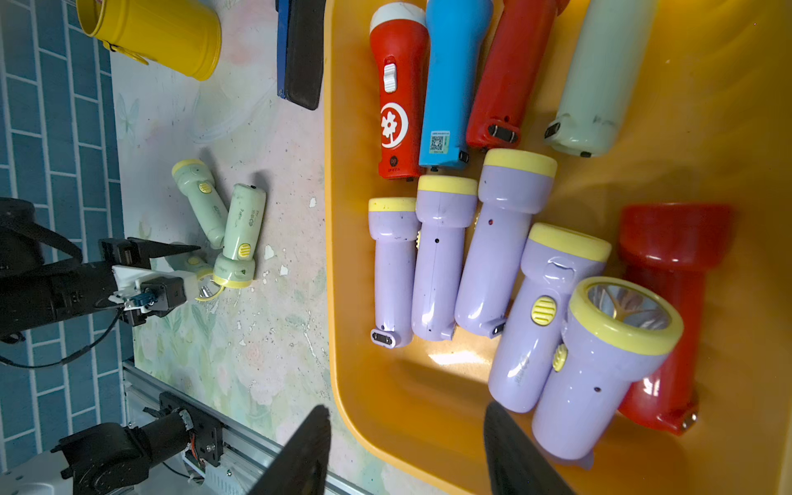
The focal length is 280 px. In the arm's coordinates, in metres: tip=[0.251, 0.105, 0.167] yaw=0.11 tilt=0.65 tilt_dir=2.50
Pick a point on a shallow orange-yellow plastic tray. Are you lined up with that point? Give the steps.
Shallow orange-yellow plastic tray: pixel (705, 140)
Where the gripper would land if lowered straight down: (483, 326)
Gap right in the picture ≈ 0.119 m
Gap up in the picture ≈ 0.115 m
Picture right, in the arm's axes = (cos(yaw), sin(yaw)) = (cos(0.11), sin(0.11)) = (0.994, 0.110)
Picture up, in the arm's axes = (-sin(yaw), cos(yaw)) = (-0.110, 0.994)
Move = gap right * picture right + gap up * picture up = 0.119 * (0.994, 0.110) + 0.115 * (-0.110, 0.994) = (0.106, 0.127) m
New position = tip + move = (0.251, 0.105) + (0.106, 0.127) = (0.357, 0.232) m
Distance to move = sqrt(0.106^2 + 0.127^2) = 0.165 m
Lined up (within 0.02 m)? 0.165 >= 0.02, so no
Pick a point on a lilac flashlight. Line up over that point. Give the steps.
Lilac flashlight: pixel (515, 184)
Where the gripper would land if lowered straight down: (483, 326)
Gap right in the picture ≈ 0.021 m
Gap up in the picture ≈ 0.090 m
Picture right, in the arm's axes = (cos(yaw), sin(yaw)) = (cos(0.11), sin(0.11)) = (0.994, 0.110)
Picture up, in the arm's axes = (-sin(yaw), cos(yaw)) = (-0.110, 0.994)
Move = gap right * picture right + gap up * picture up = 0.021 * (0.994, 0.110) + 0.090 * (-0.110, 0.994) = (0.011, 0.092) m
New position = tip + move = (0.251, 0.105) + (0.011, 0.092) = (0.262, 0.197) m
Distance to move = sqrt(0.011^2 + 0.092^2) = 0.093 m
Lined up to begin with (within 0.02 m)? 0.093 >= 0.02, so no
